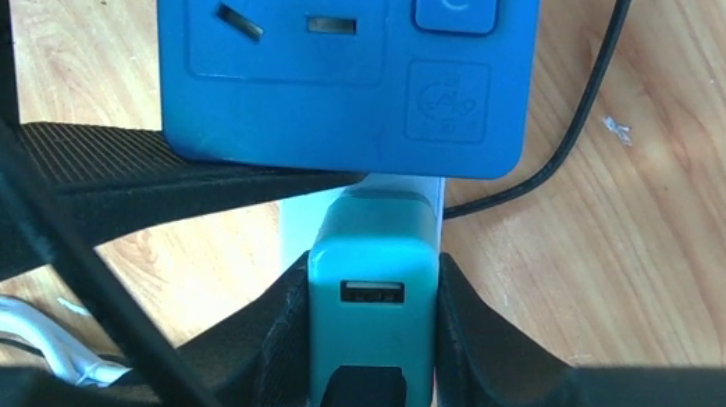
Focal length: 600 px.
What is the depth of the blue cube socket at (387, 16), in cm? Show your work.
Actual size: about 5.8 cm
Edges: (159, 16), (537, 16)
Size in the image = 537 - 159 = 378 px
Distance from the camera = focal length * actual size / size in the image = 600 * 5.8 / 378 = 9.2 cm
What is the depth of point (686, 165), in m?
0.169
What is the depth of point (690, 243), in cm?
17.5
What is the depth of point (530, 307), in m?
0.198
